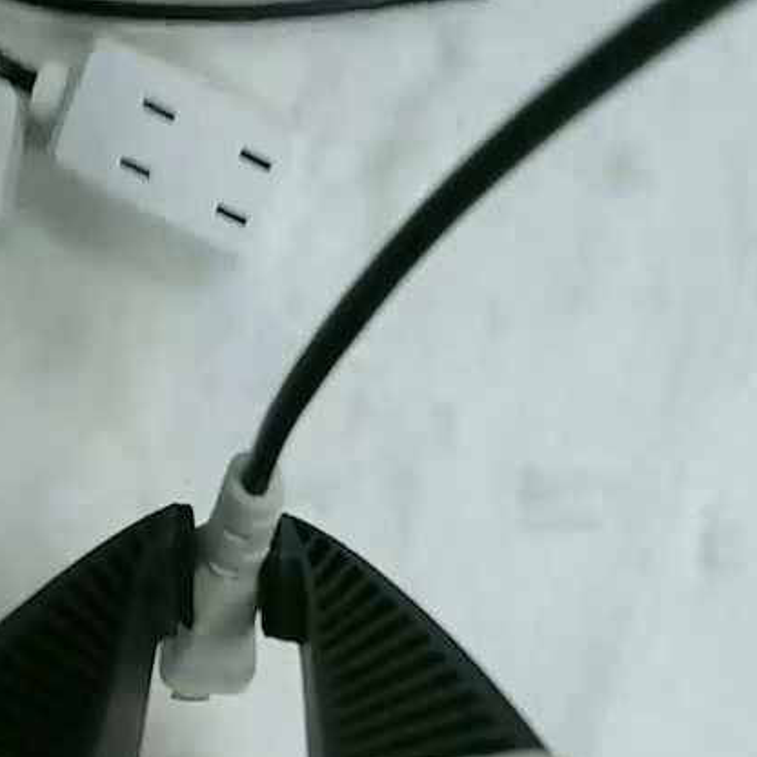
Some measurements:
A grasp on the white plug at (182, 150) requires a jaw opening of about 2.8 cm.
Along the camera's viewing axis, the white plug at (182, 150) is 16.9 cm out.
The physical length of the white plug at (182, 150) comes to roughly 4.5 cm.
